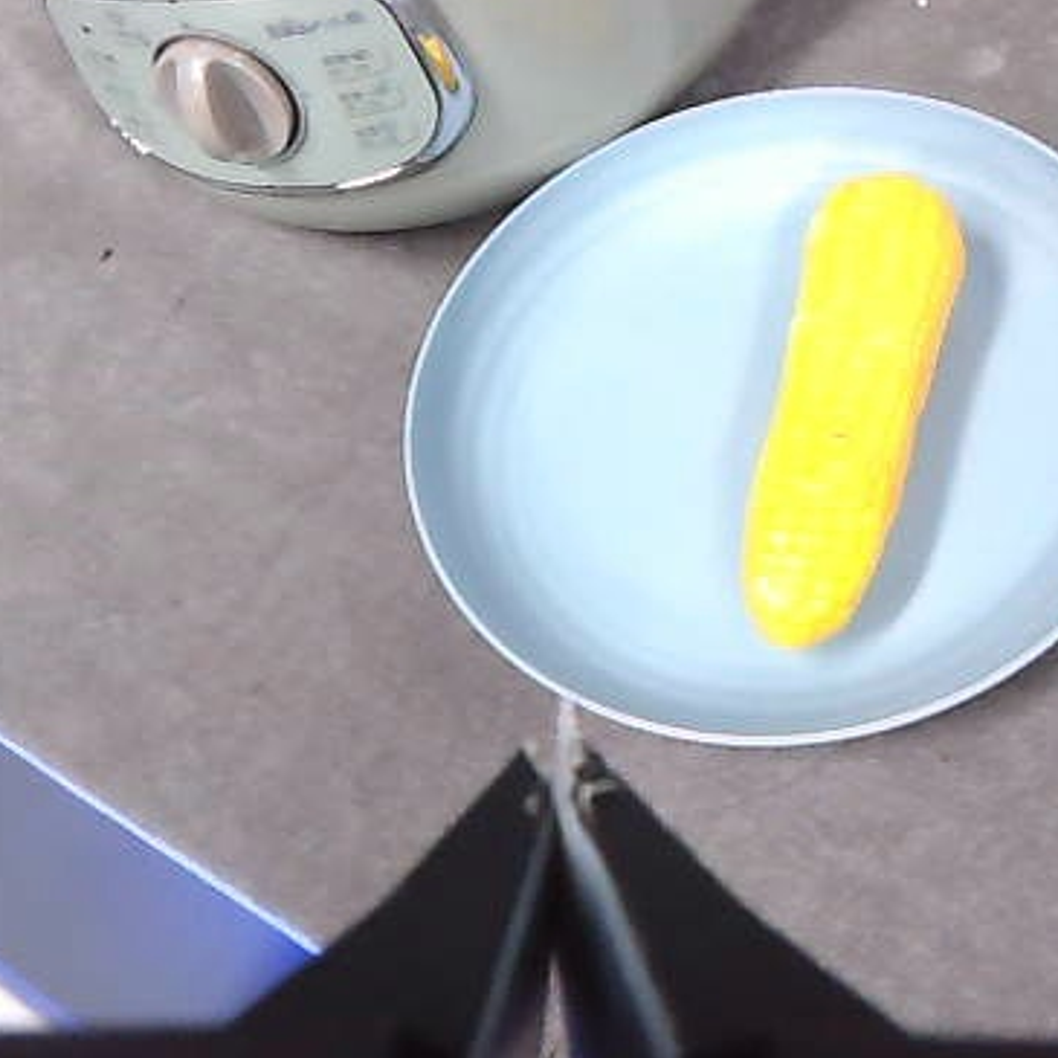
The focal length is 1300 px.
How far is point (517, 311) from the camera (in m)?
0.392
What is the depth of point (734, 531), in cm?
34.6
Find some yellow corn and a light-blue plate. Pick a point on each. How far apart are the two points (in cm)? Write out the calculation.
Yellow corn: pixel (879, 276), depth ≈ 32.9 cm
Light-blue plate: pixel (598, 372), depth ≈ 38.2 cm
Difference in the image plane ≈ 7.1 cm
Depth difference = 38.2 − 32.9 = 5.3 cm
Total distance = √(difference in the image plane² + depth difference²) = √(7.1² + 5.3²) = 8.9 cm
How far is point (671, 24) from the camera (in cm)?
37.7
